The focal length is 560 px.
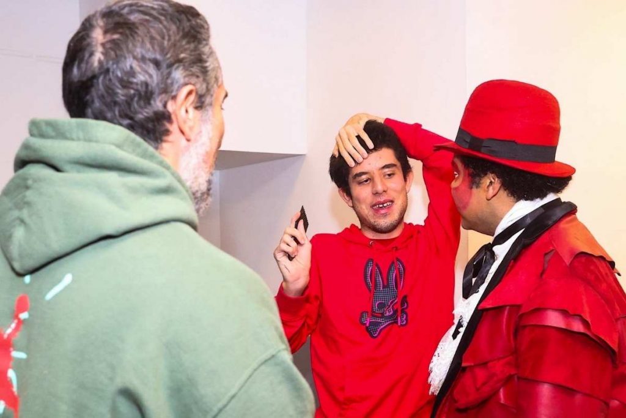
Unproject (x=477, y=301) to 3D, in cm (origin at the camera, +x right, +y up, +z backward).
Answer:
(34, -19, -117)

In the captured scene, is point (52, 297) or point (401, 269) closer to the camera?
point (52, 297)

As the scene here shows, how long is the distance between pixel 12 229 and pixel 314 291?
3.35ft

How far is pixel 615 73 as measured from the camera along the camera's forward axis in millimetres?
1768

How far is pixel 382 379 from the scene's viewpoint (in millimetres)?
1452

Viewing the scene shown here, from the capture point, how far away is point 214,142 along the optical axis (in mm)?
777

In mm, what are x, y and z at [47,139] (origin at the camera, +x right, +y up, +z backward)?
(-311, 82, -659)

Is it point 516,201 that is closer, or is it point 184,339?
point 184,339

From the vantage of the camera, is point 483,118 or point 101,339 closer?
point 101,339

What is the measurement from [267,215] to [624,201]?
143cm

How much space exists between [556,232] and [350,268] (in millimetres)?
657

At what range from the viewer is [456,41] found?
5.39 ft

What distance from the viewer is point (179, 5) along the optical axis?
714 mm

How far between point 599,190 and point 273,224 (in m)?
1.32

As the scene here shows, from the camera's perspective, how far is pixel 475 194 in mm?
1226

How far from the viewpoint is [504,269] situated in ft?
3.69

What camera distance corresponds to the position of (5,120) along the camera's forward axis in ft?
7.68

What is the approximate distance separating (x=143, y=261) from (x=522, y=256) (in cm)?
77

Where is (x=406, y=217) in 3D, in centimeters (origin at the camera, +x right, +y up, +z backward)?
(31, -3, -185)

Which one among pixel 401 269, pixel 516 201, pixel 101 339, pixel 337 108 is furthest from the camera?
pixel 337 108

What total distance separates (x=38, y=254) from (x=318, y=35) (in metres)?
1.79

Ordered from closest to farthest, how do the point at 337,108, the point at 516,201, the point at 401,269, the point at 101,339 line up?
the point at 101,339 < the point at 516,201 < the point at 401,269 < the point at 337,108

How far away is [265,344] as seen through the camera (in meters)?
0.61
